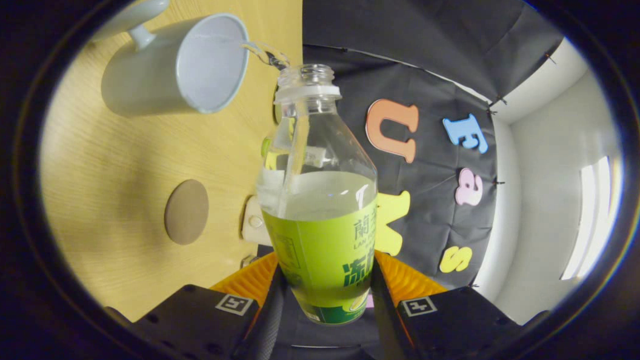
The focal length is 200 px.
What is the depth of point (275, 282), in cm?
9.5
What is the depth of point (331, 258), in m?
0.088
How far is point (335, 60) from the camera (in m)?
0.842
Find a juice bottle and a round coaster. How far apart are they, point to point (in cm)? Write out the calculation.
Juice bottle: pixel (320, 206), depth ≈ 8.2 cm
Round coaster: pixel (186, 213), depth ≈ 20.4 cm
Gap in the image plane ≈ 19.5 cm
Depth gap = 20.4 − 8.2 = 12.2 cm
Straight-line distance = √(gap in the image plane² + depth gap²) = √(19.5² + 12.2²) = 23.0 cm
